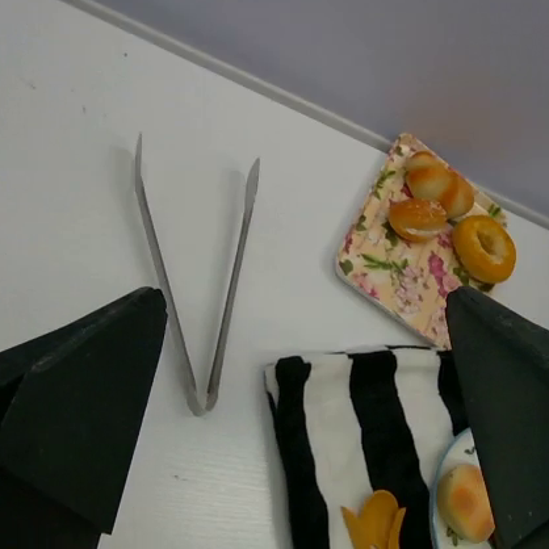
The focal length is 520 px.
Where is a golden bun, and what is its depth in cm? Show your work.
Location: (417, 219)
Edge pixels: (418, 198), (418, 241)
Span in the image = 241 - 198 = 43 px
True span ~ 5.2 cm
Depth = focal length * true span / span in the image = 520 * 5.2 / 43 = 62.9 cm
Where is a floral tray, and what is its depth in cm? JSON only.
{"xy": [405, 276], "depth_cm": 61.9}
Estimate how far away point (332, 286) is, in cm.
56.4
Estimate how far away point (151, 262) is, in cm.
47.4
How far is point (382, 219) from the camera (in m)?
0.642
